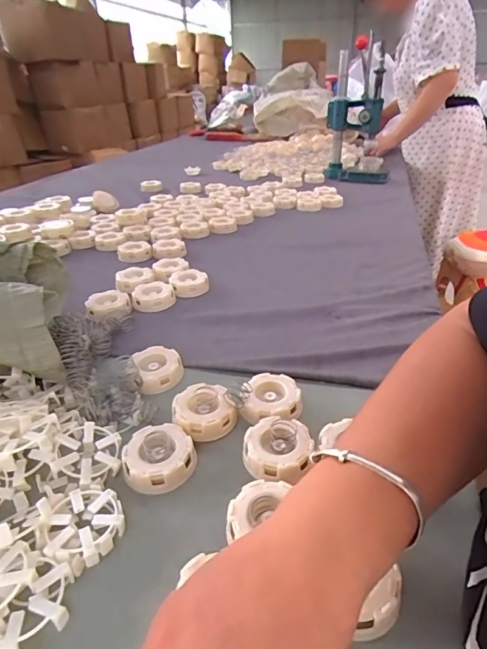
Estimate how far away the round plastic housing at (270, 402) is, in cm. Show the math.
Opposite edges: (239, 409), (302, 409)
Actual size ≈ 6.4 cm
Size in the image = 302 - 239 = 63 px
Focal length ≈ 420 px
Distance from the camera = focal length · actual size / size in the image = 420 · 6.4 / 63 = 42.7 cm
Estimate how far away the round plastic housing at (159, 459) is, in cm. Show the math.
Opposite edges: (121, 459), (197, 459)
Actual size ≈ 6.6 cm
Size in the image = 197 - 121 = 76 px
Distance from the camera = focal length · actual size / size in the image = 420 · 6.6 / 76 = 36.5 cm
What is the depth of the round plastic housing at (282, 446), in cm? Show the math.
Opposite edges: (242, 450), (313, 450)
Actual size ≈ 6.3 cm
Size in the image = 313 - 242 = 71 px
Distance from the camera = focal length · actual size / size in the image = 420 · 6.3 / 71 = 37.3 cm
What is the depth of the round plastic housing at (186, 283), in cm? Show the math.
Opposite edges: (169, 283), (209, 283)
Actual size ≈ 6.5 cm
Size in the image = 209 - 169 = 40 px
Distance from the camera = focal length · actual size / size in the image = 420 · 6.5 / 40 = 68.2 cm
